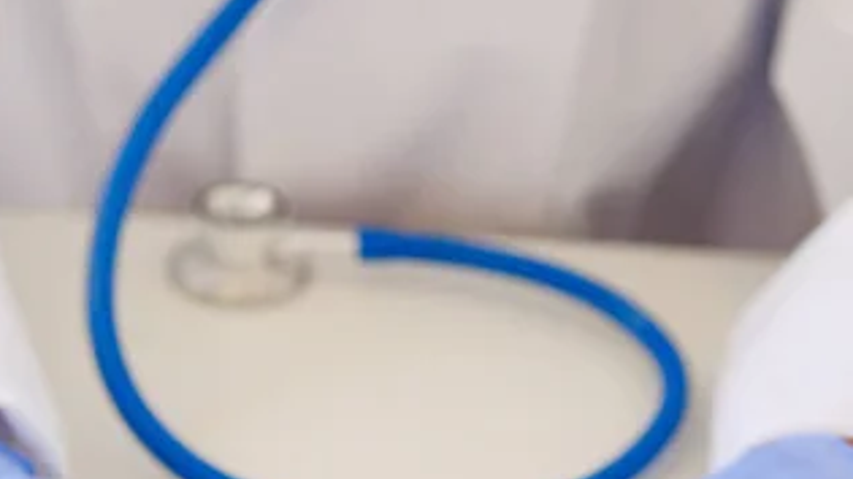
How far away does the stethoscope chest piece sit from the point where this was shot?

78.0cm

